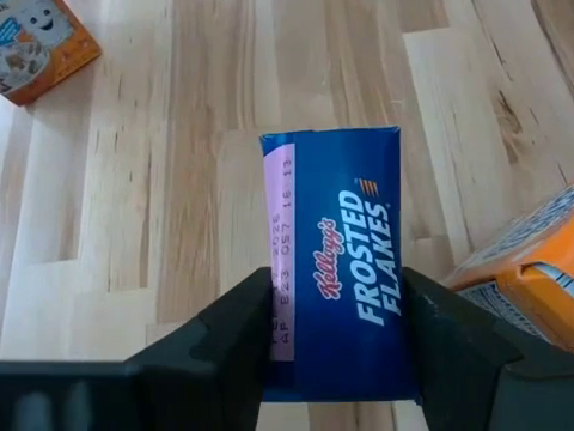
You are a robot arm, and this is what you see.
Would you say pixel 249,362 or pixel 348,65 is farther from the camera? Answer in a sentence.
It would be pixel 348,65.
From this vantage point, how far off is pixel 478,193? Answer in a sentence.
That's 8.7 in.
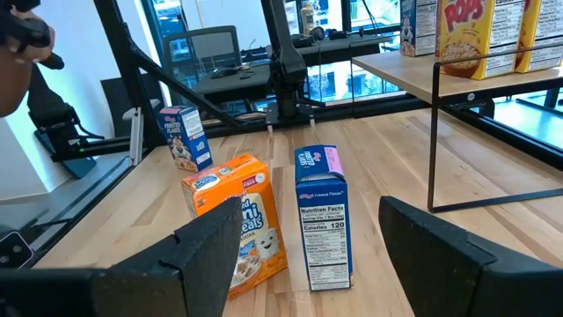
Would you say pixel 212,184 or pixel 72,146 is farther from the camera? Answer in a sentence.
It would be pixel 72,146.
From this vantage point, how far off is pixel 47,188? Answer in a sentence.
That's 103.8 in.
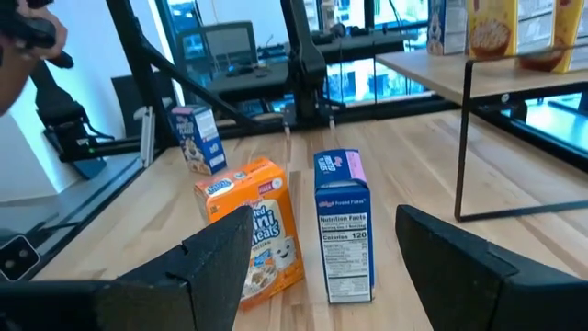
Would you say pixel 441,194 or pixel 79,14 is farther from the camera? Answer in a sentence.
It would be pixel 79,14.
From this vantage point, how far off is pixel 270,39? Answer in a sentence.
That's 127.9 in.
